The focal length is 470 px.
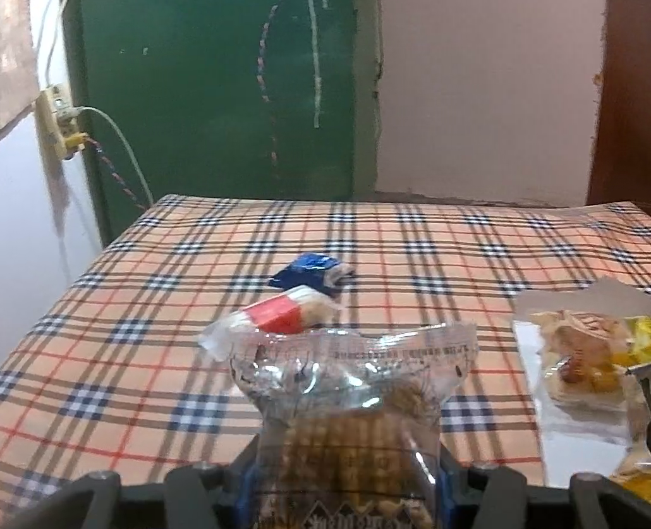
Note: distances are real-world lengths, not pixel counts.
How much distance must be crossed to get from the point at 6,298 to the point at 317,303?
0.668 meters

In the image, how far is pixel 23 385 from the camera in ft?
1.107

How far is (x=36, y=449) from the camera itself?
28.1 cm

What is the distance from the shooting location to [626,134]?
1519mm

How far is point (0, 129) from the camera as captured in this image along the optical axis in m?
0.694

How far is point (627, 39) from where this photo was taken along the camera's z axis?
1.357m

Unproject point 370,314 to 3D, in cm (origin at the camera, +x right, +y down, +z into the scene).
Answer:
(4.2, 4.7, 44.3)

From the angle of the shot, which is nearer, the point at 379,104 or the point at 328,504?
the point at 328,504

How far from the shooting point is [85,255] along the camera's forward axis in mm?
1006

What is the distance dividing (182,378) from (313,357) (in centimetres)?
27.2

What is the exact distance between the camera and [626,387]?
262 millimetres

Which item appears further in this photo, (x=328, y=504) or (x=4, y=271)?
(x=4, y=271)

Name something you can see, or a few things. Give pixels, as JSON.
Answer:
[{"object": "clear cookie bag", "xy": [351, 430]}]

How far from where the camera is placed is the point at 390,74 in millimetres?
1553

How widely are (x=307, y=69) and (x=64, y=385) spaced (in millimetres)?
702

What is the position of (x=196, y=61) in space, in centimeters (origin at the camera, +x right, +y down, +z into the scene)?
(-25.5, -40.7, 84.9)

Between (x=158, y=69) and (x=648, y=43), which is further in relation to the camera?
(x=648, y=43)
